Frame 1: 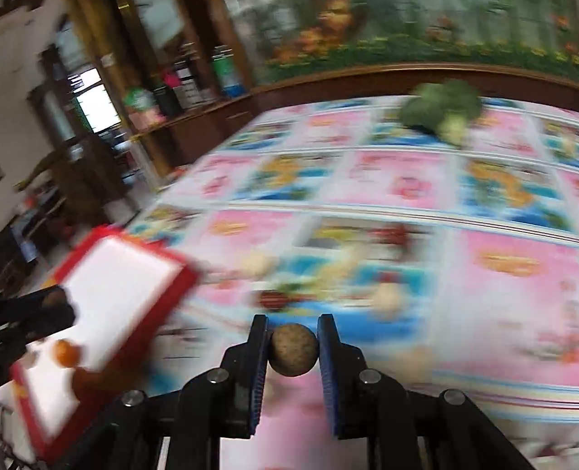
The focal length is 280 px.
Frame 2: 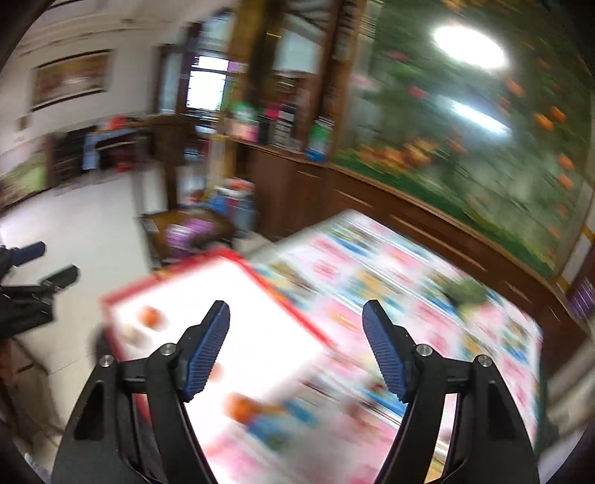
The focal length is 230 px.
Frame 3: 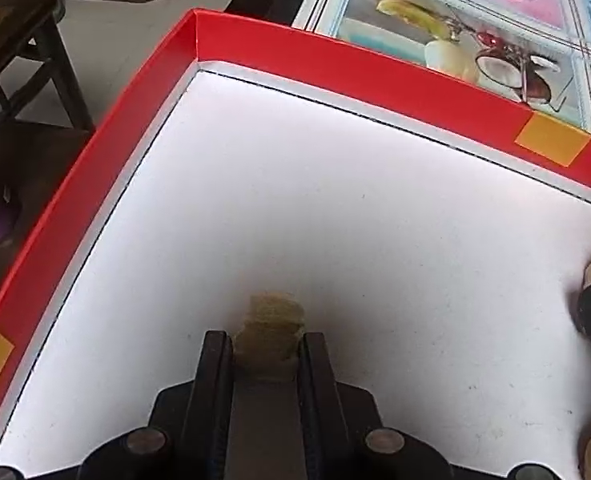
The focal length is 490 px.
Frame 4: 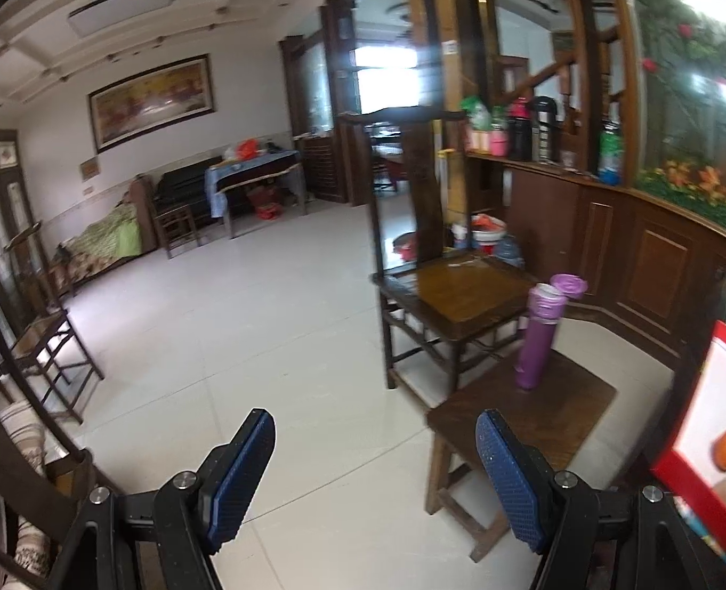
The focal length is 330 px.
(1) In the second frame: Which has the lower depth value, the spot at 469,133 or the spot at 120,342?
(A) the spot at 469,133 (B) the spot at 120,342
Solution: (B)
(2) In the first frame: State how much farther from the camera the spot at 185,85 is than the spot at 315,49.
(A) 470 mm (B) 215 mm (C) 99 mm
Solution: (A)
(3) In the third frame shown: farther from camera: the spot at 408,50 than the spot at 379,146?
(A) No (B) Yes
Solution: (B)
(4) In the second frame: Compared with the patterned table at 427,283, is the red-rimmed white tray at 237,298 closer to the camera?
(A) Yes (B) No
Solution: (A)
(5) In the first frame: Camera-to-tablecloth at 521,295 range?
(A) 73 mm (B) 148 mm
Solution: (B)
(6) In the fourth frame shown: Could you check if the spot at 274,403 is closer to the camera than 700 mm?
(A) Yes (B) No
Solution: (B)
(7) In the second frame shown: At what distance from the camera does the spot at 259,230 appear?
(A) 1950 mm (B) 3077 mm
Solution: (A)
